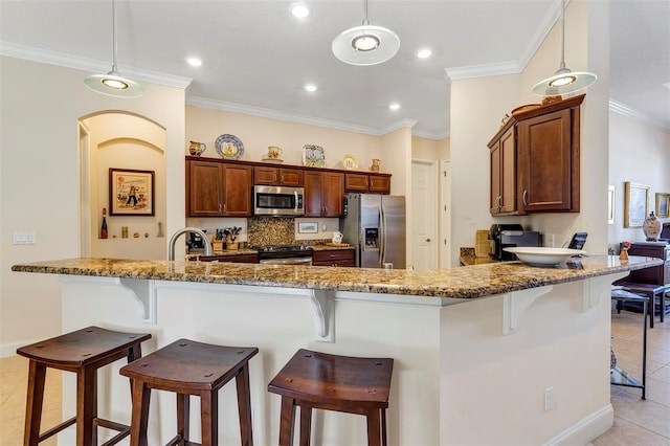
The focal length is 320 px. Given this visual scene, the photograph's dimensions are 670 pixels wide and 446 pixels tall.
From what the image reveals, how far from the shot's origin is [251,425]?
145cm

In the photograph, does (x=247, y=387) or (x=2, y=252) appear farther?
(x=2, y=252)

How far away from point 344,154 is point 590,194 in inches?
154

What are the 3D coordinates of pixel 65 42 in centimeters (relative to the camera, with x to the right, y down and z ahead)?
(-249, -167, 298)

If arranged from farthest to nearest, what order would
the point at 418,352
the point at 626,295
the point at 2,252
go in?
the point at 2,252, the point at 626,295, the point at 418,352

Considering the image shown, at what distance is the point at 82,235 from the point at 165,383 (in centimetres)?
359

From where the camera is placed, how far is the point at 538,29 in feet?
8.95

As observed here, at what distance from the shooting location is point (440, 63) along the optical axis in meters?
3.34

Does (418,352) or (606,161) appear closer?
(418,352)

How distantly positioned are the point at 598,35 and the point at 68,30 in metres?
4.16

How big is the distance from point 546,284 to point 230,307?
140 cm

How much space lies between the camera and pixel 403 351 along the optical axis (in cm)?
135

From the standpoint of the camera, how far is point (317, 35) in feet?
9.38

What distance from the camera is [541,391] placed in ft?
5.52

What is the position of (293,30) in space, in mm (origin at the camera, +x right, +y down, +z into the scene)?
(-358, -1663, 2795)

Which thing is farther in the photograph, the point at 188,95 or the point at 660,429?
the point at 188,95

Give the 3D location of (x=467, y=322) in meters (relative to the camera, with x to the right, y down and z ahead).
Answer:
(0.57, 0.43, 1.39)

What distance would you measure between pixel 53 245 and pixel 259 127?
2.90 m

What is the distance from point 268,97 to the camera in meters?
4.37

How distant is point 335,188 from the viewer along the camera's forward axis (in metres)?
5.18

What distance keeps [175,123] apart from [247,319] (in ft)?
9.98

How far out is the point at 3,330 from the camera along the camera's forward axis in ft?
10.1

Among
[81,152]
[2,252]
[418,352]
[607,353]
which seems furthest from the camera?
[81,152]
